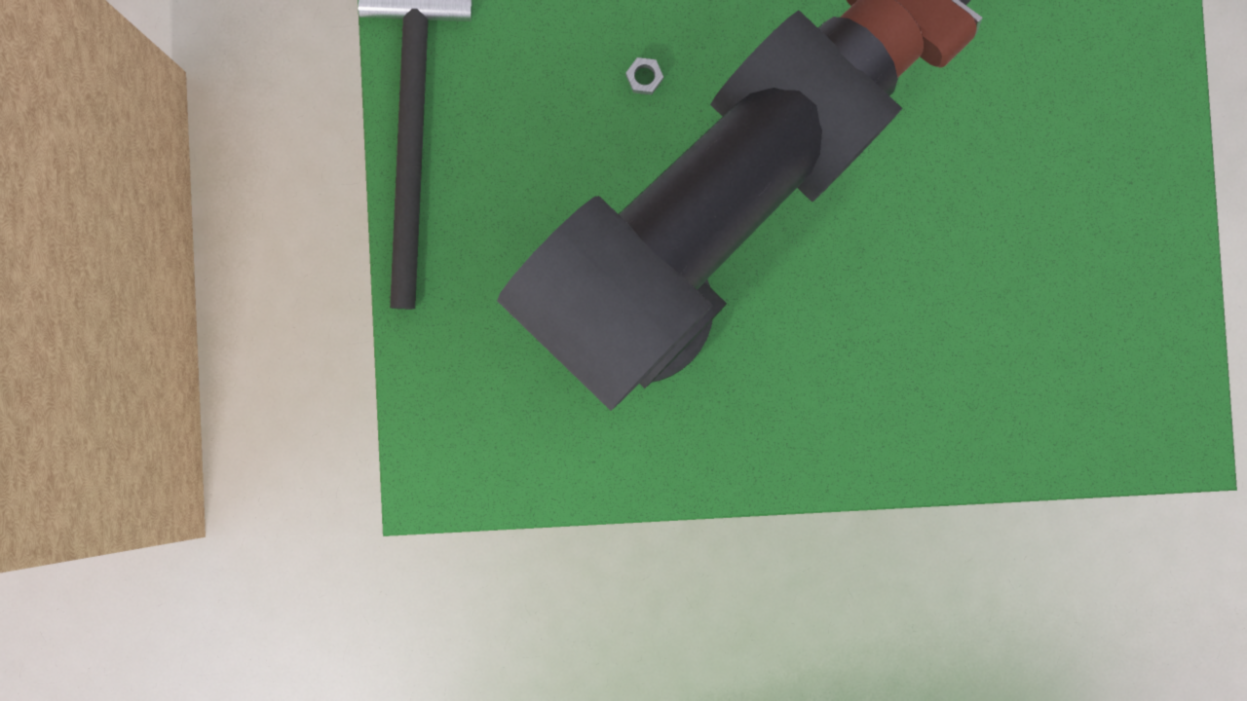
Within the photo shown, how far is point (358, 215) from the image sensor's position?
2731 mm

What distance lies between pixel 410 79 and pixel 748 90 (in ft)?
1.467

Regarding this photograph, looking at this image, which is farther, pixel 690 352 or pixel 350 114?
pixel 350 114

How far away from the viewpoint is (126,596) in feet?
8.864

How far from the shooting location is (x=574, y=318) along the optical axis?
57.41 inches

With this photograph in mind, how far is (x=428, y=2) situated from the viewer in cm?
196.7

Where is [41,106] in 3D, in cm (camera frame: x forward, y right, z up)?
(202.9, -58.9, 24.7)

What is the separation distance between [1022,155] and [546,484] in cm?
57.2

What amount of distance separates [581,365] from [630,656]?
4.219 ft

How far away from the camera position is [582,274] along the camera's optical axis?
4.768 ft

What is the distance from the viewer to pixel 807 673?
269.6cm

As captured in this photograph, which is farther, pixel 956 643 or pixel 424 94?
pixel 956 643

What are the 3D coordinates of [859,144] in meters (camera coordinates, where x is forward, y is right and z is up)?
(1.635, 0.193, 0.168)

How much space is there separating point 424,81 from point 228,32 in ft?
2.833

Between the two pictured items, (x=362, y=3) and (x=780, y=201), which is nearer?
(x=780, y=201)

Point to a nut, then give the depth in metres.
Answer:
[644,64], 1.975 metres

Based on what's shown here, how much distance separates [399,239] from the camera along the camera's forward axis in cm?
195.5

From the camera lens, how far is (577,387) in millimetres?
1972
